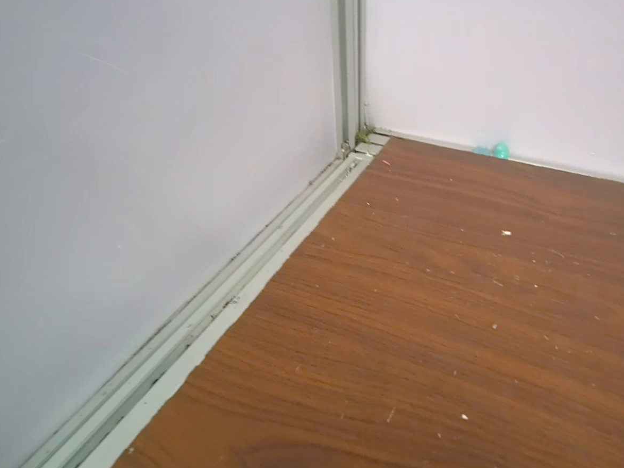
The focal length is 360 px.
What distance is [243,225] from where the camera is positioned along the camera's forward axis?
1.192 feet

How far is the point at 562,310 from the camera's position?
226mm

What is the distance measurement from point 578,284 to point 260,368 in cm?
23.8

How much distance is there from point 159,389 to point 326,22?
1.186 feet

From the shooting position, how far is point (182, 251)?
0.313 meters

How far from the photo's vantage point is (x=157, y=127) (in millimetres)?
275

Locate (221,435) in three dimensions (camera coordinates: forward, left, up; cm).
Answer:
(19.0, 4.7, -10.1)

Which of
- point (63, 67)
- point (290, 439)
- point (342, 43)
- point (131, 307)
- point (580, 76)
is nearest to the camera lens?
point (290, 439)

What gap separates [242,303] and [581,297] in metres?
0.258

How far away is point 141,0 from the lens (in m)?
0.247

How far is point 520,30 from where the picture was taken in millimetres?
359

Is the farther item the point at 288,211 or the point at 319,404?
the point at 288,211

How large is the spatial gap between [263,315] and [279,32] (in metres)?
0.247

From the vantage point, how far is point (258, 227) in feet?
1.243

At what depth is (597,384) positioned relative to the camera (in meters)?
0.183

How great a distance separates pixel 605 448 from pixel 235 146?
0.333 m

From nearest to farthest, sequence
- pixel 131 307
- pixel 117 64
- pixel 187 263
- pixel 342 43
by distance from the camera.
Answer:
pixel 117 64, pixel 131 307, pixel 187 263, pixel 342 43

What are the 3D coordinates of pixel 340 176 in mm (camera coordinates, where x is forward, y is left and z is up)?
(422, -36, 61)

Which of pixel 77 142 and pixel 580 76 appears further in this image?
pixel 580 76

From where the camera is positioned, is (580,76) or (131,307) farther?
(580,76)

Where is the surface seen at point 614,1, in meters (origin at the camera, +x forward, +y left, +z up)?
(0.311, -0.279, 0.201)

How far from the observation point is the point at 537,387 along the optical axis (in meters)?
0.186

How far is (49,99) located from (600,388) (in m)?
0.340
